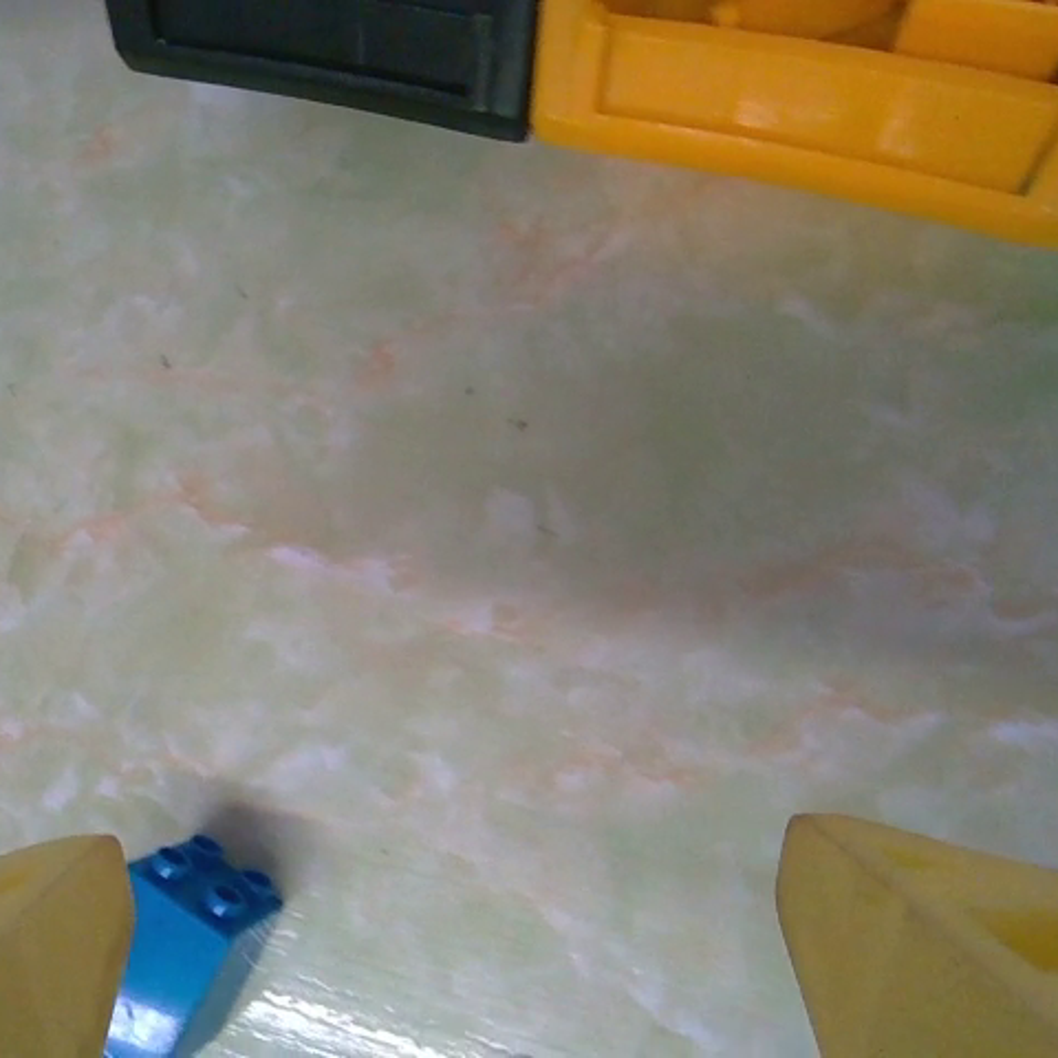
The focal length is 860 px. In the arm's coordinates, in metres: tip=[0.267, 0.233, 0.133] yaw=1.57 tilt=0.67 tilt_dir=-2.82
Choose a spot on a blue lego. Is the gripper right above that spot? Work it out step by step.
Blue lego: pixel (206, 913)
Where the gripper would land: (572, 771)
Offset right in the image ≈ -0.081 m
Offset up in the image ≈ -0.029 m
Image right, in the arm's axes = (cos(yaw), sin(yaw)) = (cos(1.57), sin(1.57)) = (0.001, 1.000)
Image up, in the arm's axes = (-sin(yaw), cos(yaw)) = (-1.000, 0.001)
Move = offset right × image right + offset up × image up = -0.081 × (0.001, 1.000) + (-0.029) × (-1.000, 0.001) = (0.029, -0.081) m
Goal = tip + move = (0.267, 0.233) + (0.029, -0.081) = (0.296, 0.152) m
Distance to move = √(0.029² + (-0.081)²) = 0.086 m
Lined up (within 0.02 m)? 0.086 ≥ 0.02, so no
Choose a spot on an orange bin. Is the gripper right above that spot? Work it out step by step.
Orange bin: pixel (966, 142)
Where the gripper would land: (572, 771)
Offset right in the image ≈ 0.090 m
Offset up in the image ≈ 0.125 m
Image right, in the arm's axes = (cos(yaw), sin(yaw)) = (cos(1.57), sin(1.57)) = (0.001, 1.000)
Image up, in the arm's axes = (-sin(yaw), cos(yaw)) = (-1.000, 0.001)
Move = offset right × image right + offset up × image up = 0.090 × (0.001, 1.000) + 0.125 × (-1.000, 0.001) = (-0.125, 0.090) m
Goal = tip + move = (0.267, 0.233) + (-0.125, 0.090) = (0.142, 0.323) m
Distance to move = √((-0.125)² + 0.090²) = 0.154 m
Lined up (within 0.02 m)? 0.154 ≥ 0.02, so no
